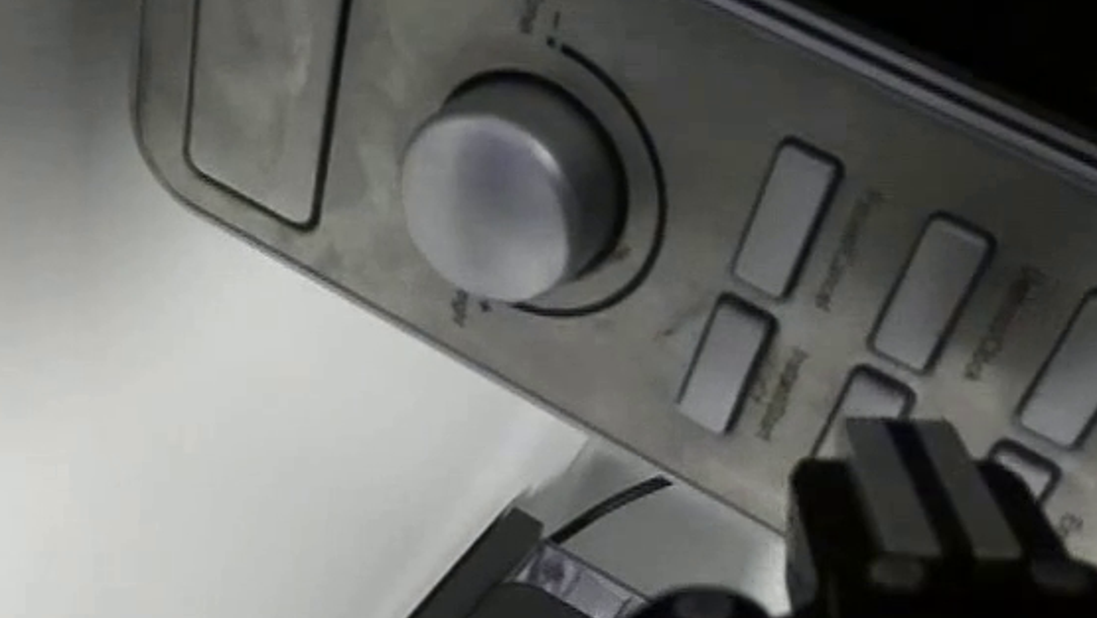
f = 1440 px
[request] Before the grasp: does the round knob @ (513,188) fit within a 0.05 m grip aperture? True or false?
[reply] True.
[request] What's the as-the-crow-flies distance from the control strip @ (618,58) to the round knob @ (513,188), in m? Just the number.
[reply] 0.022
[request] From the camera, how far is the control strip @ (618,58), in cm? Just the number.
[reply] 18.7
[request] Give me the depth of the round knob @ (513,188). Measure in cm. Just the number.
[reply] 19.2
